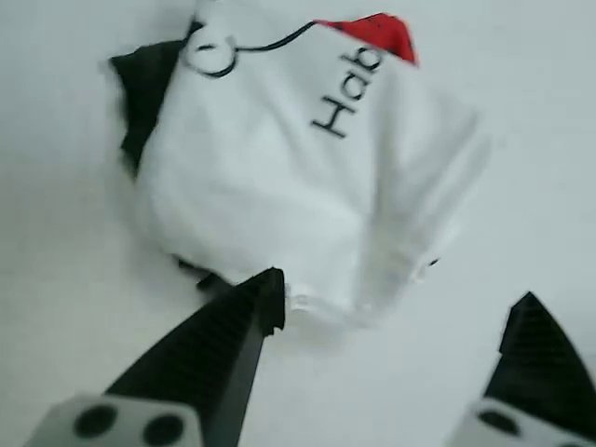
Depth to the black shirt near (143, 79), please. I need it in centimeters. Answer in a sentence.
The depth of the black shirt near (143, 79) is 23.0 cm.

What is the distance between the camera and the white shirt near (298, 185), in centimeters? Answer in a sentence.
Measured from the camera, the white shirt near (298, 185) is 20.9 cm away.

Could you tell me how far apart the black shirt near (143, 79) and the white shirt near (298, 185) really are, in centimeters? Answer in a sentence.
The black shirt near (143, 79) and the white shirt near (298, 185) are 10.6 cm apart.

what's the real distance the point at (572, 163) to the point at (123, 419)
I need it in centimeters. Answer in a sentence.
The segment joining the point at (572, 163) and the point at (123, 419) has a length of 32.0 cm.

What's the 3D distance the point at (147, 75) to the point at (195, 234), in centimeters? Answer in a sentence.
As the crow flies, the point at (147, 75) to the point at (195, 234) is 9.4 cm.

what is distance of the point at (30, 391) to the camera
I need it in centimeters. Answer in a sentence.
In camera coordinates, the point at (30, 391) has a depth of 26.8 cm.

Depth to the point at (123, 419), please. I need it in centimeters. Answer in a sentence.
From the viewpoint of this photo, the point at (123, 419) is 7.2 cm away.

